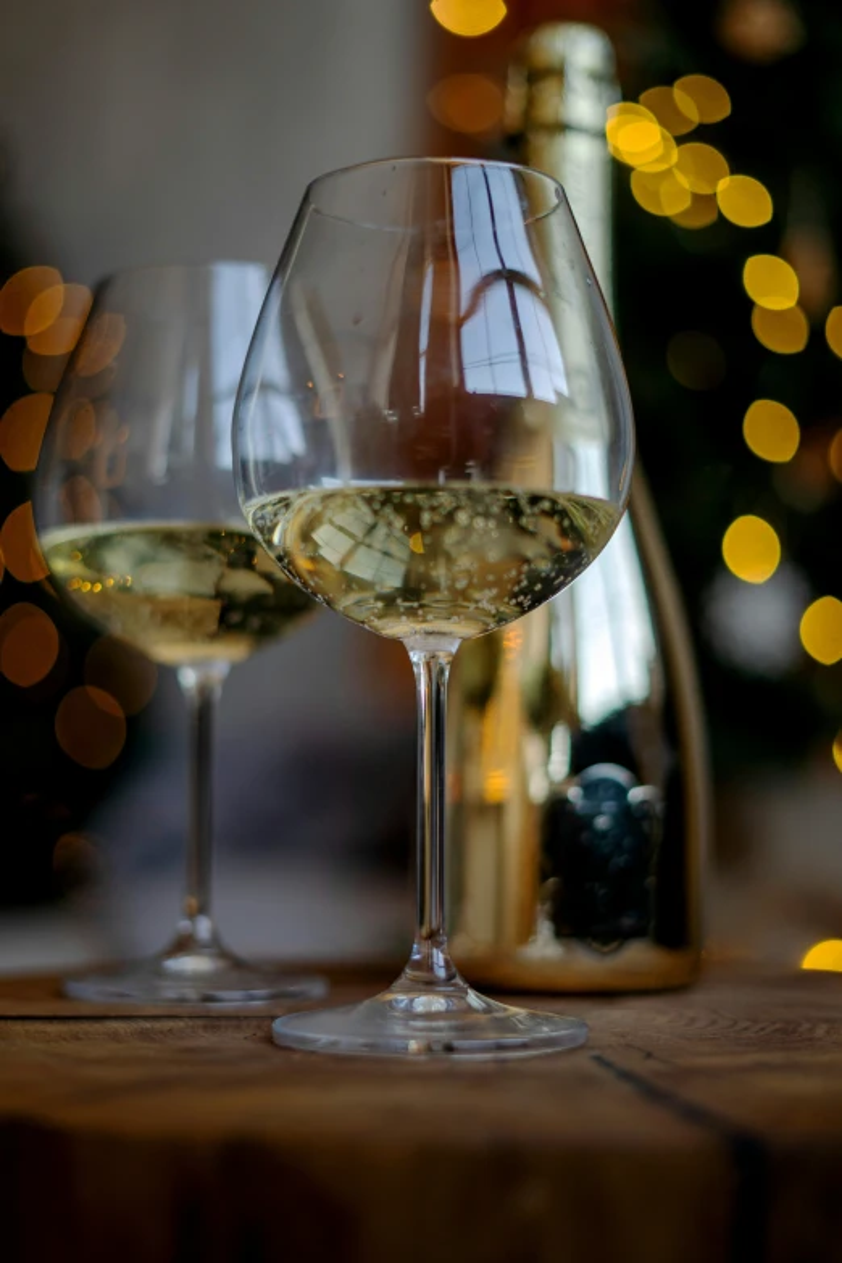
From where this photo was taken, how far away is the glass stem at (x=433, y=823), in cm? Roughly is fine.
I'd say 57 cm.
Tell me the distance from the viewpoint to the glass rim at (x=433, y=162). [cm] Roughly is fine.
It's about 57 cm away.
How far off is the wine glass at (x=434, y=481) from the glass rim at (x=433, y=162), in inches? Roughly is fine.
Around 3 in.
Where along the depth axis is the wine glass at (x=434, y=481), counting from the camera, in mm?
546 mm, roughly.
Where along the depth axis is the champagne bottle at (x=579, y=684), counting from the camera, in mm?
Approximately 725 mm.
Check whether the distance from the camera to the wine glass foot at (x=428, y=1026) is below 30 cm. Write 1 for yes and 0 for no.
0
